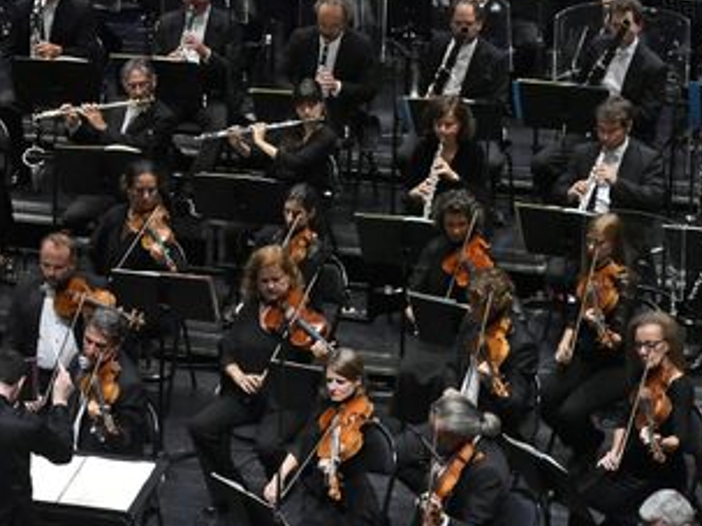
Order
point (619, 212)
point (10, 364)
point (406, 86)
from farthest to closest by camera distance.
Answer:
point (406, 86) → point (619, 212) → point (10, 364)

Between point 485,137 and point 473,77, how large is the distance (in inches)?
18.8

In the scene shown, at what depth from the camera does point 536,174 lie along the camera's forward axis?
13715mm

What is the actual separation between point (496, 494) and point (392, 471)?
655 mm

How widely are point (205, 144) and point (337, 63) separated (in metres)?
0.93

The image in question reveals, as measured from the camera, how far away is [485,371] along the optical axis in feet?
38.4

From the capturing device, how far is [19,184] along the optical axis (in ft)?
49.1

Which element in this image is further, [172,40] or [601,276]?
[172,40]

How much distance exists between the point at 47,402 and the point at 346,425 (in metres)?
1.56

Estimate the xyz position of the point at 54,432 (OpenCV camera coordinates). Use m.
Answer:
(-1.16, 0.66, 10.64)

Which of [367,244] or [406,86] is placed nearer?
[367,244]

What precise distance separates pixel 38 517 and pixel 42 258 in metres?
1.78

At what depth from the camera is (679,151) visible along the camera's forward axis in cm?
1504

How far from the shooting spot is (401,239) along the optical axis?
12544 mm

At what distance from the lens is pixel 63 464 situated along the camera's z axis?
35.2ft

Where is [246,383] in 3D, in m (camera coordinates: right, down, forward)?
(-0.46, 0.53, 12.03)

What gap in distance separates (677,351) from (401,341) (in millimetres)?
2017

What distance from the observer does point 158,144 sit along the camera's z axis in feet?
45.3

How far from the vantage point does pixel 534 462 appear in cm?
1016

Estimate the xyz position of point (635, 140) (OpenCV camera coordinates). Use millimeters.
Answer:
(1352, -583, 13076)

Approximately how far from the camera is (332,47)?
14.2m

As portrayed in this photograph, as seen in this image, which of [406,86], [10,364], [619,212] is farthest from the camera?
[406,86]
